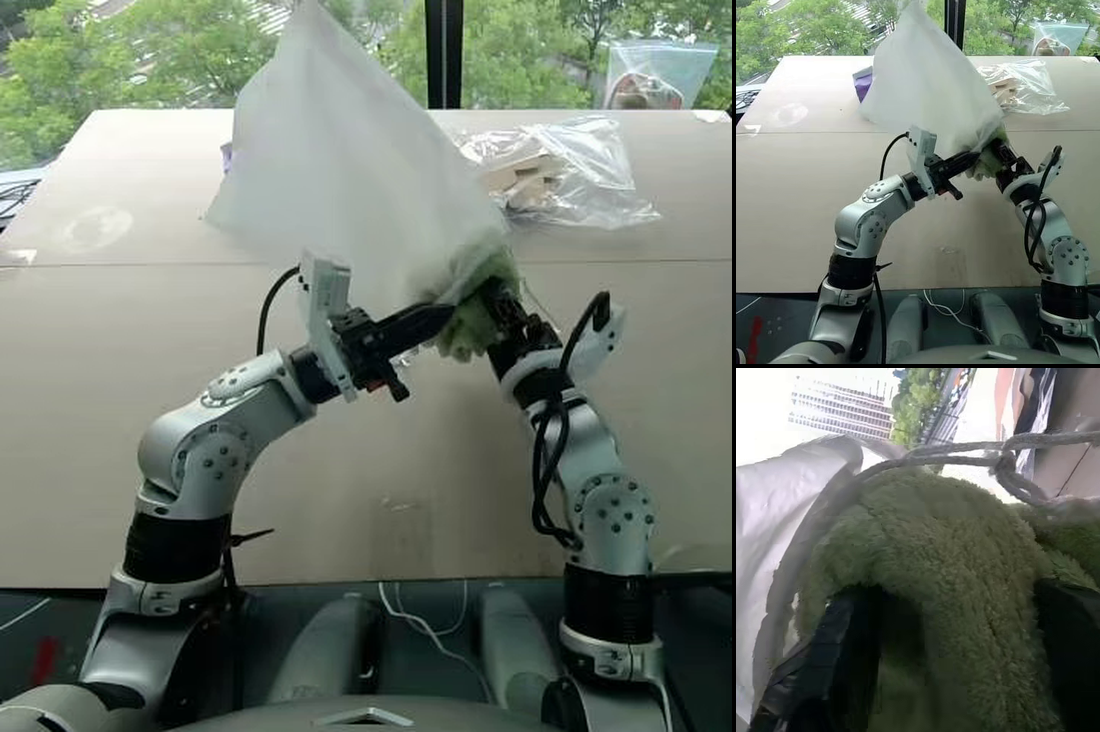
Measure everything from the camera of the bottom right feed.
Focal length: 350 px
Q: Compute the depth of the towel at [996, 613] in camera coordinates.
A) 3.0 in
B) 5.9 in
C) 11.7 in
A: A
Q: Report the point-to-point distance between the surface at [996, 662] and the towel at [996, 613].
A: 0.4 in.
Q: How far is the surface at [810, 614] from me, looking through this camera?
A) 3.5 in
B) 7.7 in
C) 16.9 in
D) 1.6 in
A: A
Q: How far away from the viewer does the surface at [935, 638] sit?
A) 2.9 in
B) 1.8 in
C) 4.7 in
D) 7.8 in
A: A
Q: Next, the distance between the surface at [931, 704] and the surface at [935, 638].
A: 0.7 in.
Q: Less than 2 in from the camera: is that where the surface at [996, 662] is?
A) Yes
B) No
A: B
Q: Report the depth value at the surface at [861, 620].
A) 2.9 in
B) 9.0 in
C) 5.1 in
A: A
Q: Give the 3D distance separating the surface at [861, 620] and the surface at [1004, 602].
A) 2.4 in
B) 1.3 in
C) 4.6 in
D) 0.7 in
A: B
